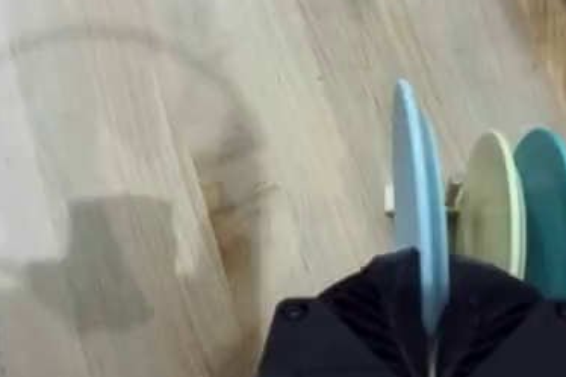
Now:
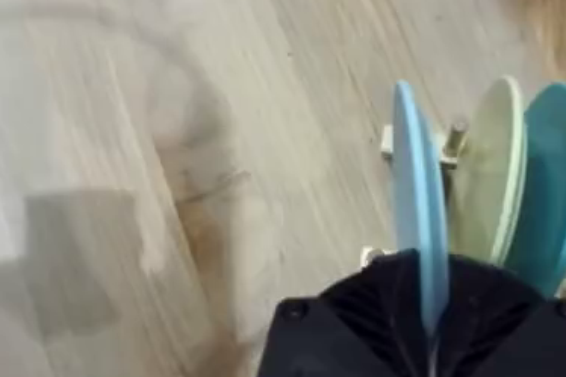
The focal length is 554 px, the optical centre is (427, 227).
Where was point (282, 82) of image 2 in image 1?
[312, 104]
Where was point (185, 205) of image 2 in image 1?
[217, 214]
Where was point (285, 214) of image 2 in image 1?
[310, 225]
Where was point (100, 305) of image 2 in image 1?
[134, 304]
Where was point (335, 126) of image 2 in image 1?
[359, 146]
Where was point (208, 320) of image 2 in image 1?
[234, 322]
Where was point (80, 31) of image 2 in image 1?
[130, 52]
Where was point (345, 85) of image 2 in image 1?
[370, 109]
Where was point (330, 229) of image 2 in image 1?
[351, 241]
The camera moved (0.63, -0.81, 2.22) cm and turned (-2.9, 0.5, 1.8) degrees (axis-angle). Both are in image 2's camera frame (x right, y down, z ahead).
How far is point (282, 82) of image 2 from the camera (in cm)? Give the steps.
Same point in image 1: (312, 104)
Lens distortion: small
With the camera's turn undone = (312, 104) rotated by (2.9, -0.5, -1.8) degrees = (301, 78)
Shift in x = 301 - 282 = 19 px
Pixels from centre = 301 - 427 = -126 px
Depth = (focal length × move right - pixels from centre × move ahead) / shift = (554 × 0.63 - (-126) × 2.22) / 19 = (349.02 - (-279.72)) / 19 = 628.74 / 19 = 33.1 cm
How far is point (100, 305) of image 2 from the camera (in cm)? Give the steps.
Same point in image 1: (134, 304)
Lens distortion: small
With the camera's turn undone = (134, 304) rotated by (2.9, -0.5, -1.8) degrees = (132, 285)
Shift in x = 132 - 100 = 32 px
Pixels from centre = 132 - 427 = -295 px
Depth = (focal length × move right - pixels from centre × move ahead) / shift = (554 × 0.63 - (-295) × 2.22) / 32 = (349.02 - (-654.9)) / 32 = 1003.92 / 32 = 31.4 cm
